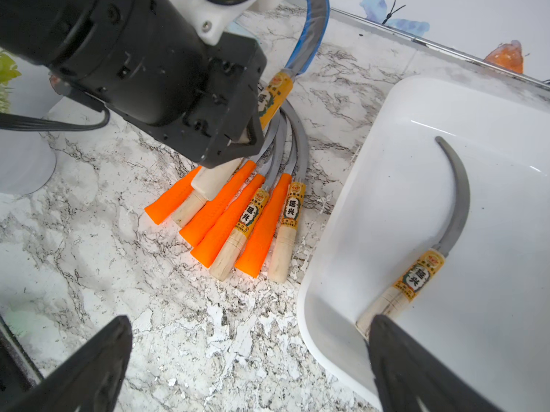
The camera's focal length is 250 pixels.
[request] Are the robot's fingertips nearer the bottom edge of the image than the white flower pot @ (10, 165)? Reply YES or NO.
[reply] YES
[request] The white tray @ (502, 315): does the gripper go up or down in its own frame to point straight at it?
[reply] down
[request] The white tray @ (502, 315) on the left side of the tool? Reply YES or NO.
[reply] NO
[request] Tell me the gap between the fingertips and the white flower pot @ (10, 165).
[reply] 41.7 centimetres
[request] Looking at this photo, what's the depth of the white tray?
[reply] 27.5 centimetres
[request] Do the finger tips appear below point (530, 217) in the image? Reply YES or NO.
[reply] YES
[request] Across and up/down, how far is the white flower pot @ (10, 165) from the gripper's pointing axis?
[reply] left by 32.7 centimetres; down by 3.7 centimetres
